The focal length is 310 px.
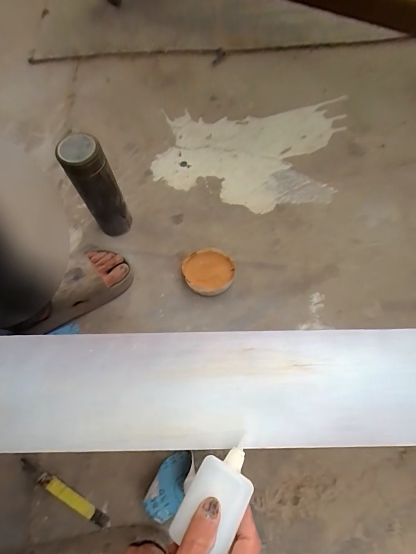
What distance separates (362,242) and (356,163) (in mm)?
202

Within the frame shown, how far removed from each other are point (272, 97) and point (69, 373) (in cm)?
77.3

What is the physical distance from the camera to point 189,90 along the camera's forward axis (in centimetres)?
82.9

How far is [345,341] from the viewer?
1.162ft

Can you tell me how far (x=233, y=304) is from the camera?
0.592 meters

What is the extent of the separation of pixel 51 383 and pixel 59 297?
0.194 meters

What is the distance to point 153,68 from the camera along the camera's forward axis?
87.3cm

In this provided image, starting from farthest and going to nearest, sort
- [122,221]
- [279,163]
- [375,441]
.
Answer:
[279,163] → [122,221] → [375,441]

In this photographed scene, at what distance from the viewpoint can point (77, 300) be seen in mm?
553

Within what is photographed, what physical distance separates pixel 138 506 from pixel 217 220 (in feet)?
1.705

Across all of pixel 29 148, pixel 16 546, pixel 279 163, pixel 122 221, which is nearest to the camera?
pixel 16 546

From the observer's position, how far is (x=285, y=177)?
2.264 feet

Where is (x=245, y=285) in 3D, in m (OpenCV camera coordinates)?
(0.074, 0.016, 0.603)

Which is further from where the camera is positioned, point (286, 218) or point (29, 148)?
point (29, 148)

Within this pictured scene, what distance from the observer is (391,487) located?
0.471m

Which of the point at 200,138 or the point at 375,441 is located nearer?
the point at 375,441

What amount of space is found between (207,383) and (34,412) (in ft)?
0.628

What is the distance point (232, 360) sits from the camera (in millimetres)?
354

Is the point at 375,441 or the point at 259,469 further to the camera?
the point at 259,469

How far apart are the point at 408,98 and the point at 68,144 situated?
2.615 ft

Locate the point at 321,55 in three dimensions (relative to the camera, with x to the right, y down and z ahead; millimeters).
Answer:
(293, -573, 781)

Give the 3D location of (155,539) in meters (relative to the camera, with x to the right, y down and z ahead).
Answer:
(-0.073, 0.366, 0.438)

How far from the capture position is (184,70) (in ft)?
2.772
